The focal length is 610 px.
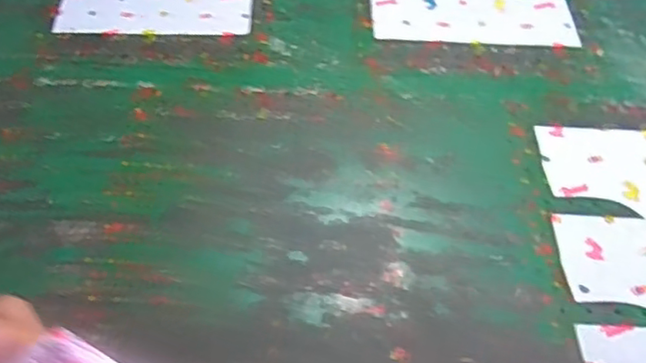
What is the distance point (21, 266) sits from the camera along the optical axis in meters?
0.684

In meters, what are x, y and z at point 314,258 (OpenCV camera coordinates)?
(-0.013, 0.091, 0.724)

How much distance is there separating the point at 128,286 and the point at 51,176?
0.648 feet

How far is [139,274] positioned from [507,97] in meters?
0.565

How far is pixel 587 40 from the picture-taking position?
0.989 meters

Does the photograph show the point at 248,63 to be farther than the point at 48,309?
Yes

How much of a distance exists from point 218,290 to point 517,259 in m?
0.351

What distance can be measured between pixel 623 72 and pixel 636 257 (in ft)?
1.042

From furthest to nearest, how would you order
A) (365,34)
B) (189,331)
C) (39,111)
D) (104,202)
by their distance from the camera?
1. (365,34)
2. (39,111)
3. (104,202)
4. (189,331)

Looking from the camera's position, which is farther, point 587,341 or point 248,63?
point 248,63

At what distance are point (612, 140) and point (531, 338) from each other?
333mm

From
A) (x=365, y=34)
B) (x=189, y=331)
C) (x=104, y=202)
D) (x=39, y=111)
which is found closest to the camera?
(x=189, y=331)

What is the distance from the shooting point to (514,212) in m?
0.783

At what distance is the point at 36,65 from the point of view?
2.929ft

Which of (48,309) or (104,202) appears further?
(104,202)

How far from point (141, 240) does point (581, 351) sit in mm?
506

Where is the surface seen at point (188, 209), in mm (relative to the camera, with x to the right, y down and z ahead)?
(-170, 35, 745)

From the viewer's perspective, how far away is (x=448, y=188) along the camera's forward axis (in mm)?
799

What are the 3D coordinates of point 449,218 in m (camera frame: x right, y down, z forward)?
(0.153, 0.045, 0.773)

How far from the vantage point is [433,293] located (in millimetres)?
706

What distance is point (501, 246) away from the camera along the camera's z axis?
75.2cm

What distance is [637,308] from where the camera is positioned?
71.7 cm

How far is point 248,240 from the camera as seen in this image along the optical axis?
2.399 ft
